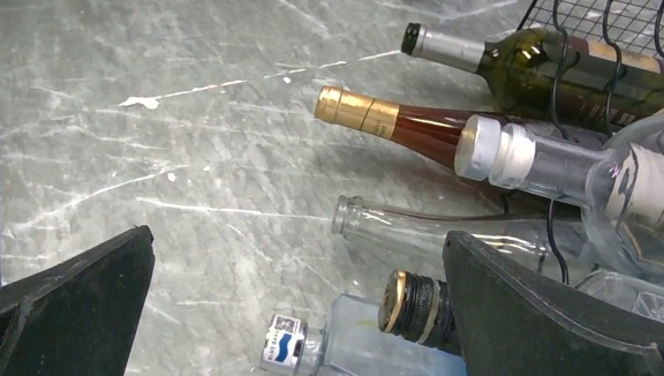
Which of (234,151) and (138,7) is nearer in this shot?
(234,151)

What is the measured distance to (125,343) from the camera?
0.129 meters

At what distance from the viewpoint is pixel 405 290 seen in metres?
0.213

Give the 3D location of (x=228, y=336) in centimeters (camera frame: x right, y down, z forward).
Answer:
(-7.4, 10.5, 35.5)

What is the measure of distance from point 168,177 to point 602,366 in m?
0.383

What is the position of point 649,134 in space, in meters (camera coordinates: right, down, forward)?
(0.162, -0.027, 0.259)

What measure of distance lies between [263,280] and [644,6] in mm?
528

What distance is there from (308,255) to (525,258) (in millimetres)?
156

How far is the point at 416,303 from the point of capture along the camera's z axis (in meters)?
0.211

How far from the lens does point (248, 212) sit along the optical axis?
15.81 inches

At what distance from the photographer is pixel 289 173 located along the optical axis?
1.389 feet

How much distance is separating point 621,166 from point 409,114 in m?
0.164

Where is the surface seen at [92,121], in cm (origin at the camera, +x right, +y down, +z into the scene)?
(-20.8, -5.8, 42.5)

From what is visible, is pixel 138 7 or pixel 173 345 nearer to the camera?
pixel 173 345

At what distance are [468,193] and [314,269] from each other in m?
0.151

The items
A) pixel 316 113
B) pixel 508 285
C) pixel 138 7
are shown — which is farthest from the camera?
pixel 138 7

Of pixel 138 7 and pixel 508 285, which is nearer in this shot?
pixel 508 285

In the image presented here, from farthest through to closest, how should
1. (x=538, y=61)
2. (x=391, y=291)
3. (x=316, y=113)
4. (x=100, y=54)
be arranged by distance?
(x=100, y=54) → (x=538, y=61) → (x=316, y=113) → (x=391, y=291)

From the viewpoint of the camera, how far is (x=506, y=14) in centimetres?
54.8

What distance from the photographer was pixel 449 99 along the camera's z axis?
0.481 m

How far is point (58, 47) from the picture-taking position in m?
0.458

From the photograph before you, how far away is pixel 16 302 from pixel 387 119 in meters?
0.322

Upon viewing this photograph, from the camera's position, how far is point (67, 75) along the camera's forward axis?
444mm
